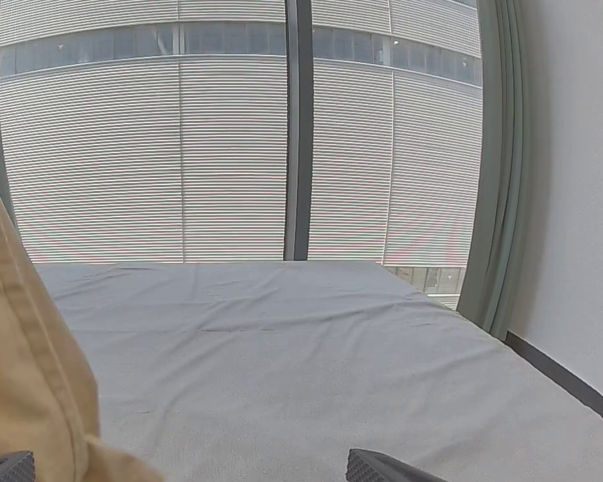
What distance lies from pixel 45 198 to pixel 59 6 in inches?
36.63

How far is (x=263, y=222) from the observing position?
160.5cm

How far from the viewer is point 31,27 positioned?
111.0 cm

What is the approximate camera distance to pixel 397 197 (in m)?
1.652

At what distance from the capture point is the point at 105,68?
126.5 centimetres

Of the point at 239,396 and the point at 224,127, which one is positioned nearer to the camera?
the point at 239,396

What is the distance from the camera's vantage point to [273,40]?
149.3cm

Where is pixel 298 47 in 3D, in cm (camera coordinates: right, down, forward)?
(2.7, -81.1, 138.0)

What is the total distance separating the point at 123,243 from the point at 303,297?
893mm

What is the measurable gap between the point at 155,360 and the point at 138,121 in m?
1.156

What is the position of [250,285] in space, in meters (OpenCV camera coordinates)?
(-0.166, 0.148, 1.133)

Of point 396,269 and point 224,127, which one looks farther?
point 396,269

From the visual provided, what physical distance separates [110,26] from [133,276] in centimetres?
115.1

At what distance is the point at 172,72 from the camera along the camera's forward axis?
4.497 feet

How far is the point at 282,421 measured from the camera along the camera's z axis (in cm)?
48.2

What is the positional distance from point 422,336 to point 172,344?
0.609 meters

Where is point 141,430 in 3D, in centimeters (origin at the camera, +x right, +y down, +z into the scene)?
(-21.8, 27.4, 40.4)

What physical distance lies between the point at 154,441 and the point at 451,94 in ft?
6.134

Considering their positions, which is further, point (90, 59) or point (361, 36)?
point (361, 36)

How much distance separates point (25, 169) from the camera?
1.185 metres

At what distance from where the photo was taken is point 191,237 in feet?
4.927
